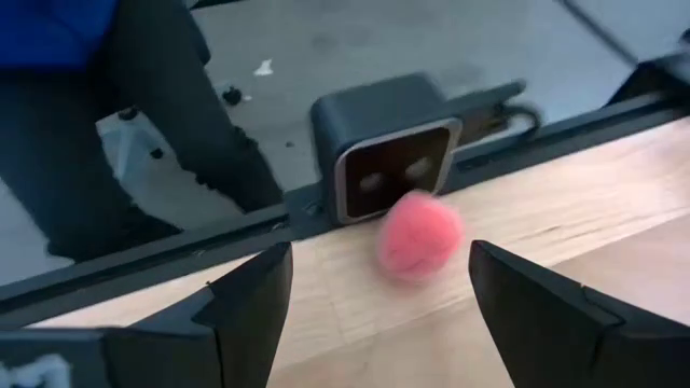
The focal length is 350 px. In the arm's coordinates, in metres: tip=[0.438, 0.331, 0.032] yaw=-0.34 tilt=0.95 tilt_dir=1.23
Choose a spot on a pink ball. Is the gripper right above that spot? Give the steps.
Pink ball: pixel (423, 233)
Spot straight below the gripper: (372, 289)
Offset right in the image ≈ 0.016 m
Offset up in the image ≈ 0.011 m
Image right, in the arm's axes = (cos(yaw), sin(yaw)) = (cos(-0.34), sin(-0.34)) = (0.943, -0.333)
Image up, in the arm's axes = (-sin(yaw), cos(yaw)) = (0.333, 0.943)
Move = offset right × image right + offset up × image up = 0.016 × (0.943, -0.333) + 0.011 × (0.333, 0.943) = (0.019, 0.005) m
Goal = tip + move = (0.438, 0.331) + (0.019, 0.005) = (0.457, 0.336) m
Distance to move = √(0.019² + 0.005²) = 0.01965 m
Lined up (within 0.02 m)? 0.01965 < 0.02, so yes
